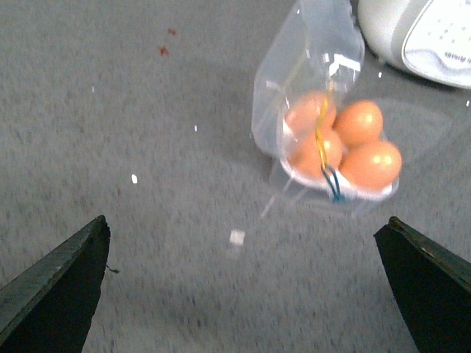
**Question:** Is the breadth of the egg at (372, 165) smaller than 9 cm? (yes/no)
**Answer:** yes

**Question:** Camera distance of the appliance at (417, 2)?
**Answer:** It's 38.8 cm away.

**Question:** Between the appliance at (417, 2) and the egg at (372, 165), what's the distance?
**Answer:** Roughly 26.8 cm in a straight line.

